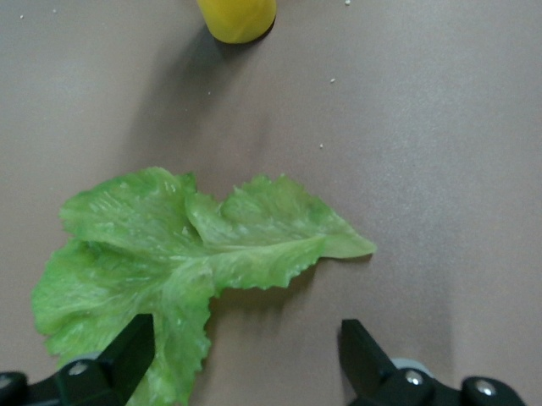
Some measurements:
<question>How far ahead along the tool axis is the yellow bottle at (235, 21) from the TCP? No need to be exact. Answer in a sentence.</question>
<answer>The axial distance from the jaws to the yellow bottle at (235, 21) is 0.05 meters.</answer>
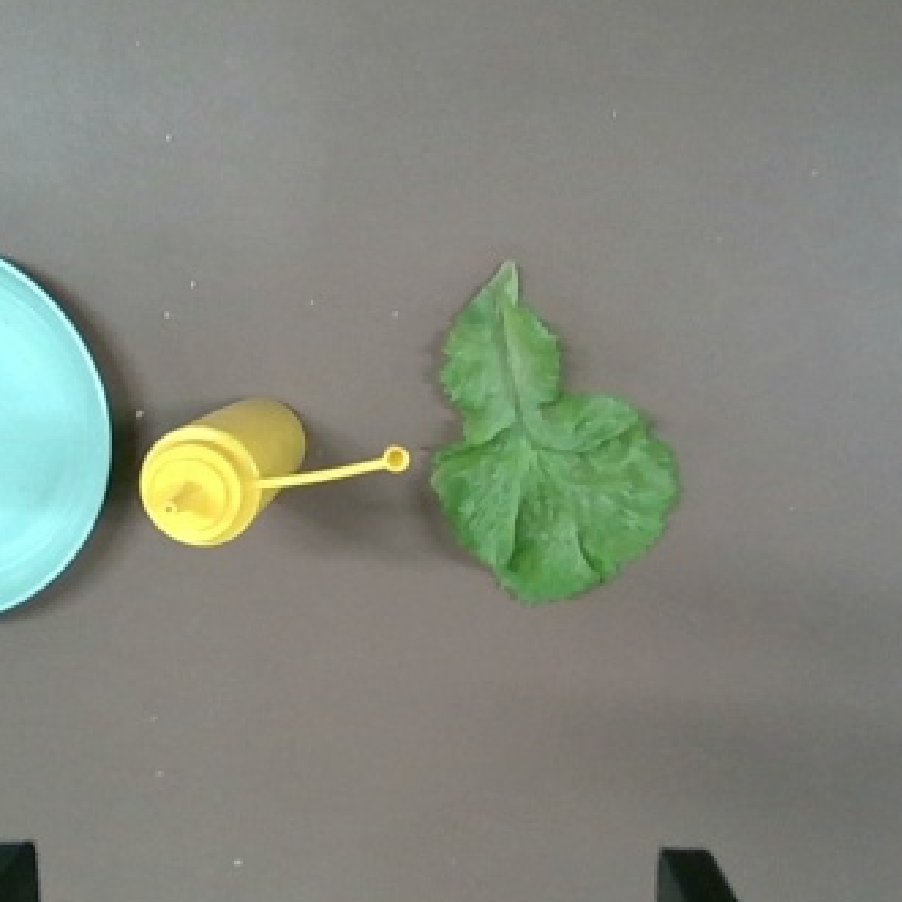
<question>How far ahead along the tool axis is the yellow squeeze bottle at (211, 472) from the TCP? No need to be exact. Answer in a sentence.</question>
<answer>The axial distance from the jaws to the yellow squeeze bottle at (211, 472) is 0.24 meters.</answer>
